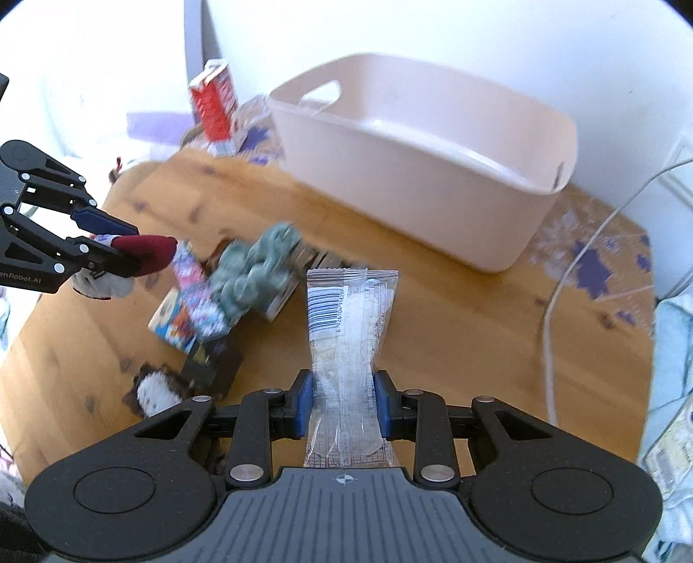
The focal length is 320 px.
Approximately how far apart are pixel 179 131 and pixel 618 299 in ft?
2.712

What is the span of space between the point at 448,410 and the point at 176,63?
27.73 inches

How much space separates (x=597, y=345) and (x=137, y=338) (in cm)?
45.3

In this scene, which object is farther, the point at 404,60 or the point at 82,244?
the point at 404,60

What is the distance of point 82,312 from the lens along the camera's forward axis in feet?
0.956

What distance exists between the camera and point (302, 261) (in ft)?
0.810

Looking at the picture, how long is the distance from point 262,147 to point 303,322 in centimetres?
29.9

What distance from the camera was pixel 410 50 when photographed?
337 mm

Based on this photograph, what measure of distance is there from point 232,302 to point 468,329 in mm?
197

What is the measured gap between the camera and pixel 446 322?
0.877ft

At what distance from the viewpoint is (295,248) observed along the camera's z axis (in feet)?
0.799

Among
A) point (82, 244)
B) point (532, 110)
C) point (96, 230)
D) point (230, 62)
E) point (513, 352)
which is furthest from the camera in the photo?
point (230, 62)

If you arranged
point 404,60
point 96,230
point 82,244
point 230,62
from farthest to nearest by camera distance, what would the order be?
point 230,62
point 404,60
point 96,230
point 82,244

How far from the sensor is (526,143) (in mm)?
308

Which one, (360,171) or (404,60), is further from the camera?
(404,60)

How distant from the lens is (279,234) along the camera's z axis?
0.759ft

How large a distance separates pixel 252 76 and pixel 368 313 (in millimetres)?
600

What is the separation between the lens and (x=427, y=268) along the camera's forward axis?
29.6 cm

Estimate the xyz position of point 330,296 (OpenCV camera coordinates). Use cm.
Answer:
(-0.9, -0.3, 15.2)

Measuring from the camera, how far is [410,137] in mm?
394

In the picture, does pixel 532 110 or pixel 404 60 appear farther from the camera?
pixel 404 60

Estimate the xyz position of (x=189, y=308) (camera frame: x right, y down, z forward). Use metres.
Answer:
(-0.120, 0.004, 0.224)

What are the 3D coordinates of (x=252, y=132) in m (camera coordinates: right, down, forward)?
(-0.155, -0.274, 0.448)
